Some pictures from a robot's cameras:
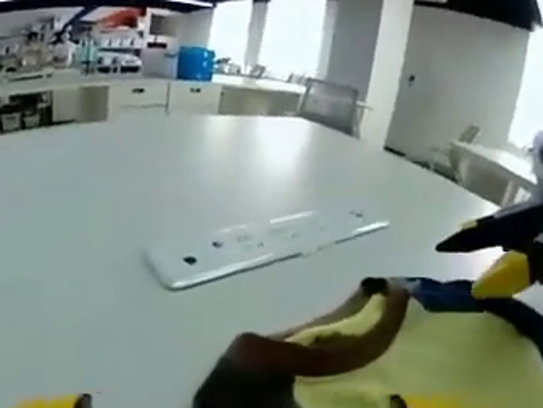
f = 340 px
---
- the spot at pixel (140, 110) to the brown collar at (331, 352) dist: 2.146 m
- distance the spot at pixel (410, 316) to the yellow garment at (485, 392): 0.087 m
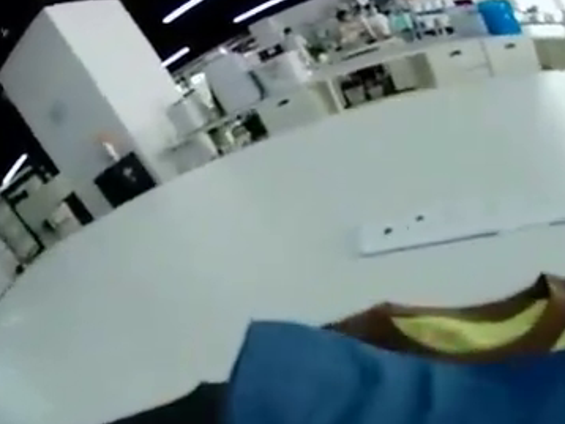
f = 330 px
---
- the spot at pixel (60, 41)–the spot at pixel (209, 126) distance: 1.486 m
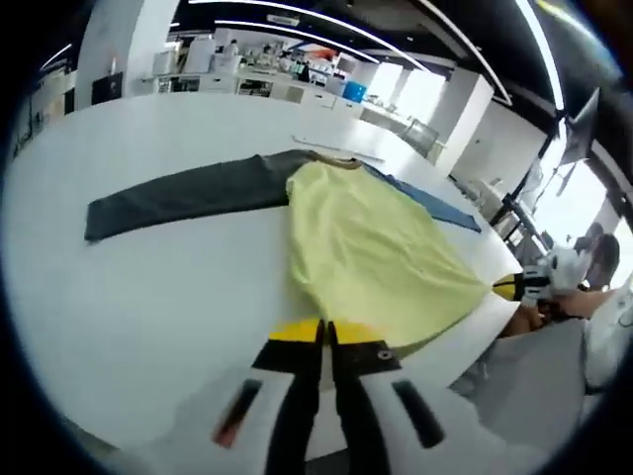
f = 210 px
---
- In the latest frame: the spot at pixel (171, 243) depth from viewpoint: 0.191 m
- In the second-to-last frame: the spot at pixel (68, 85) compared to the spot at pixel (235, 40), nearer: The spot at pixel (68, 85)
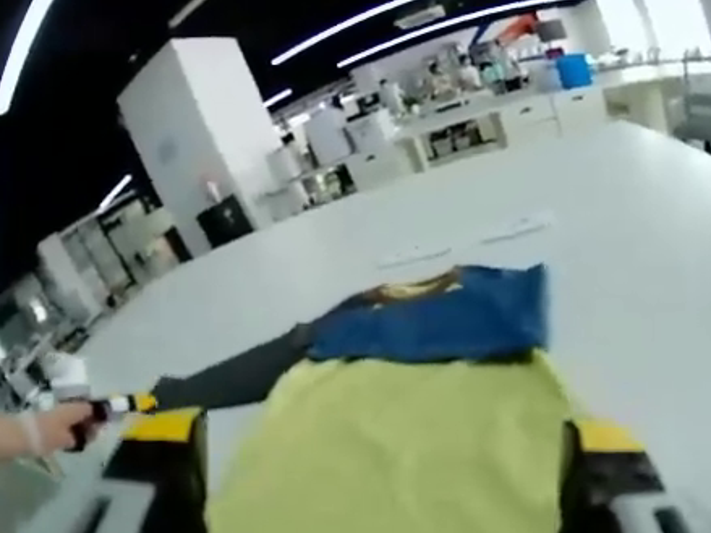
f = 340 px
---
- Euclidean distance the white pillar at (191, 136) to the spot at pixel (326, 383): 2.959 m
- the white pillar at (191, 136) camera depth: 2.630 m
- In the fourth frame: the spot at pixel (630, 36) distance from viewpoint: 3.339 m
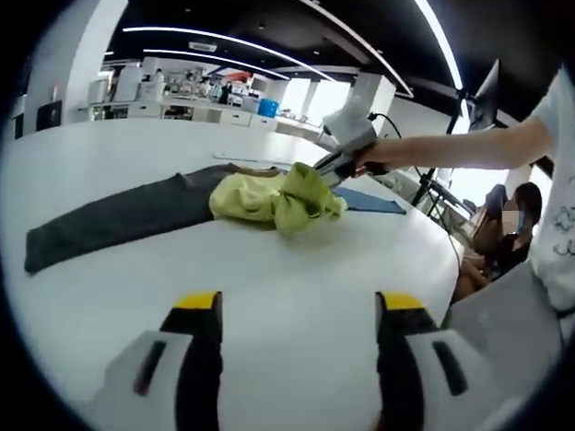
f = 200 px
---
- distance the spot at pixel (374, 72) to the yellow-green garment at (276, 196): 4.813 m
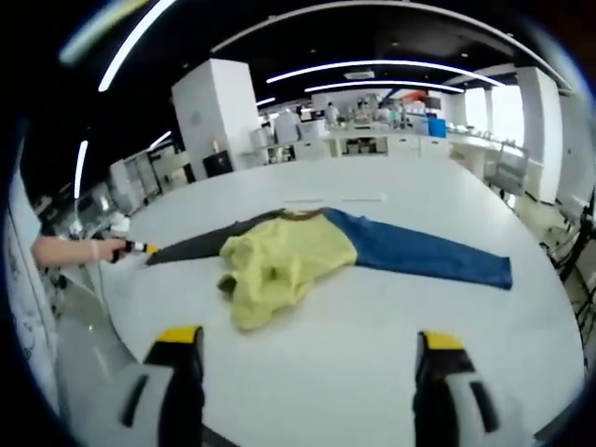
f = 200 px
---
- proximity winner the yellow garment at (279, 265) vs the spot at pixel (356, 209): The yellow garment at (279, 265)
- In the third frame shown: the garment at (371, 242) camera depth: 0.303 m
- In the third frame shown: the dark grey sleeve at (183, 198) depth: 0.241 m
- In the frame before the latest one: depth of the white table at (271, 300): 0.187 m
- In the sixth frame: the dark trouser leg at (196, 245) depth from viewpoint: 0.490 m
